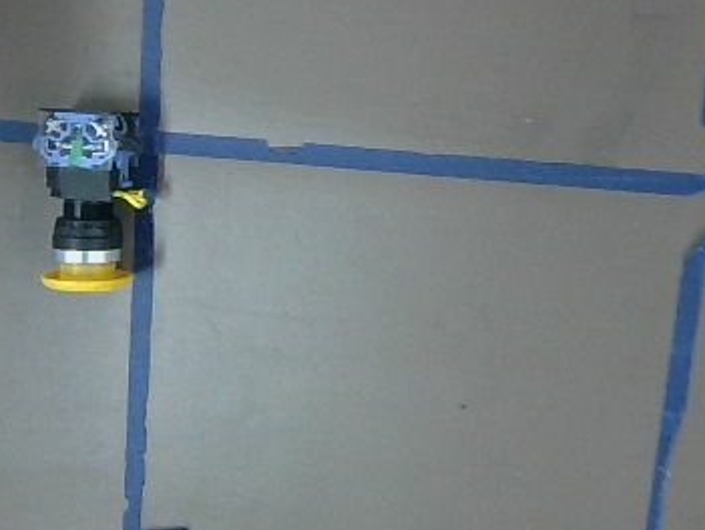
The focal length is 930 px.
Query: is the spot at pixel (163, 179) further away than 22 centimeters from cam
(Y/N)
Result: Y
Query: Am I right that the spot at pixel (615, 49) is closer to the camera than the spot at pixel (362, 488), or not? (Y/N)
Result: Y
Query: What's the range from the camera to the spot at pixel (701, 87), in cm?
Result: 38.0
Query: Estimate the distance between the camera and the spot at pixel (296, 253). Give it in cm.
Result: 42.3
